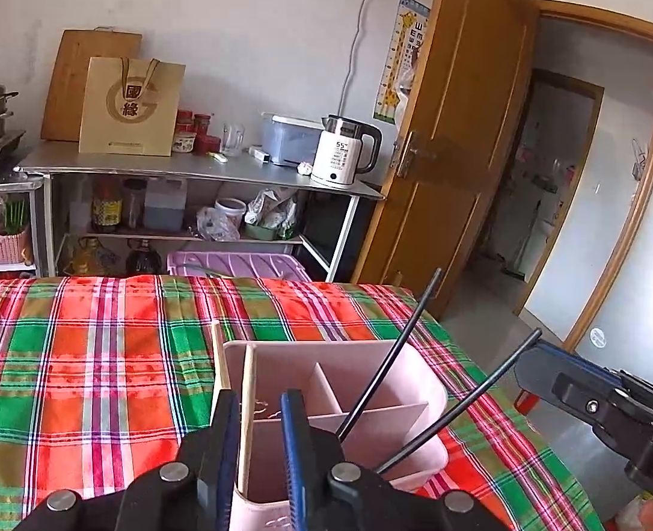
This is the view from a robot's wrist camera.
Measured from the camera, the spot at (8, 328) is 1.0ft away.
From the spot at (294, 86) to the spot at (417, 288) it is 3.6ft.
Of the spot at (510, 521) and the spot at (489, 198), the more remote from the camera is the spot at (489, 198).
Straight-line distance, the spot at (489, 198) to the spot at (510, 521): 5.8ft.
